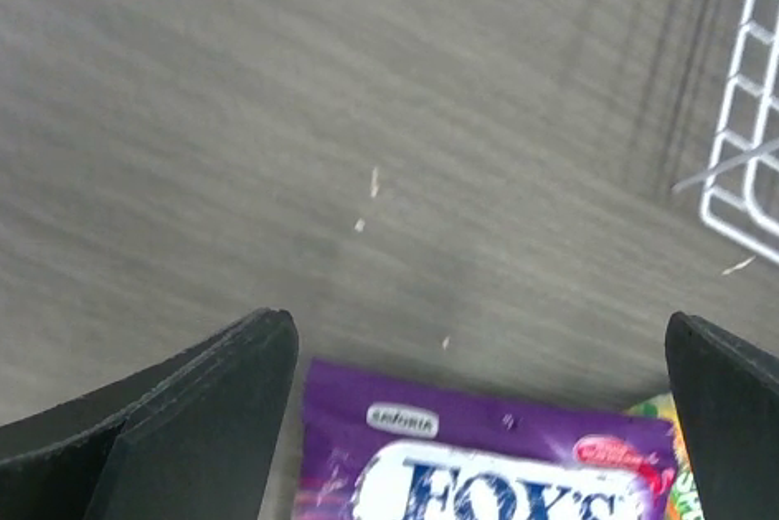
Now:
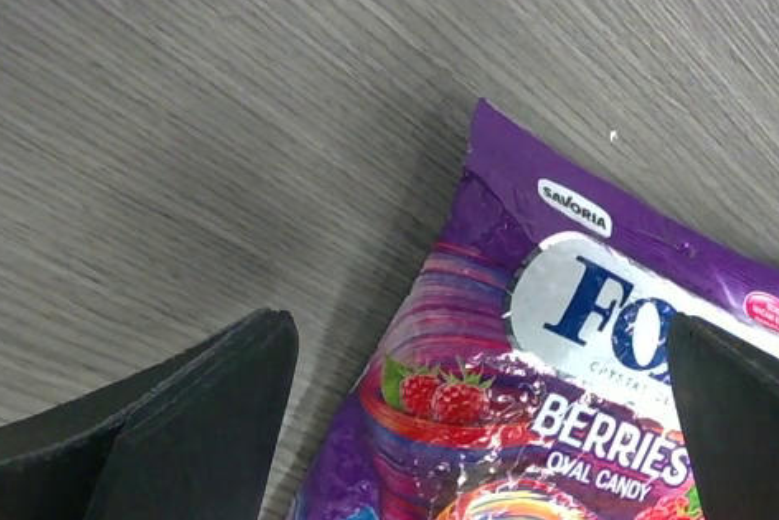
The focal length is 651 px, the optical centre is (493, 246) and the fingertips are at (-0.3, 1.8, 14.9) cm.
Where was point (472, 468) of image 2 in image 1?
out of view
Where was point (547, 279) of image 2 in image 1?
[382, 487]
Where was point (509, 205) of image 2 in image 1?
[339, 439]
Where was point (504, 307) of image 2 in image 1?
[354, 519]
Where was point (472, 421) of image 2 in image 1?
out of view
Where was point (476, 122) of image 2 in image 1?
[309, 380]
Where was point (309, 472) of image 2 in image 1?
out of view
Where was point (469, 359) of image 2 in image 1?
out of view
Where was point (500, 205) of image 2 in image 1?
[334, 441]
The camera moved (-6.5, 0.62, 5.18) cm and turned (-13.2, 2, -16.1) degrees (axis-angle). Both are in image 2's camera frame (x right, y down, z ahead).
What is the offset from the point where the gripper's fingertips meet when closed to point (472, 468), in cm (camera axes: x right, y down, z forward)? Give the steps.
In image 1: out of view, so can't triangulate
Estimated depth ≈ 15.4 cm
Right of the camera = (x - centre x) · depth / focal length = (472 - 493) · 15.4 / 651 = -0.5 cm
Down from the camera = (y - centre y) · depth / focal length = (468 - 246) · 15.4 / 651 = 5.3 cm
Offset = (right, down, depth) - fingertips = (-0.5, 5.3, 15.4) - (-0.3, 1.8, 14.9) = (-0.2, 3.5, 0.5) cm
Between the fingers? no
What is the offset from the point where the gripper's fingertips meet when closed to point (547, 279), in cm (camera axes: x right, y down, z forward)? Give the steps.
In image 1: (382, 487)
Lens distortion: small
With the camera's turn undone = (382, 487) rotated by (13.2, -2, 16.1) degrees = (325, 289)
Parallax in x = 325 - 547 = -222 px
Pixels from centre = 325 - 493 = -168 px
Depth = (focal length · move right - pixels from centre · move ahead) / parallax = (651 · (-6.5) - (-168) · 5.18) / (-222) = (-4231.5 - (-870.24)) / (-222) = -3361.26 / (-222) = 15.1 cm
Right of the camera = (x - centre x) · depth / focal length = (547 - 493) · 15.1 / 651 = 1.3 cm
Down from the camera = (y - centre y) · depth / focal length = (279 - 246) · 15.1 / 651 = 0.8 cm
Offset = (right, down, depth) - fingertips = (1.3, 0.8, 15.1) - (-0.3, 1.8, 14.9) = (1.6, -1.0, 0.2) cm
Between the fingers? maybe
